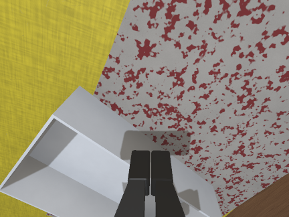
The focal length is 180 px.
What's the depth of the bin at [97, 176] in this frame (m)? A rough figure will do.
0.26 metres
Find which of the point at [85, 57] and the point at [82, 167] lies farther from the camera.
The point at [82, 167]
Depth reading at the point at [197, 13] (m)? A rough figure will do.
0.15 metres
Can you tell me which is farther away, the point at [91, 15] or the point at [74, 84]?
The point at [74, 84]
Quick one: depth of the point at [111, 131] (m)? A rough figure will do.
0.18 metres
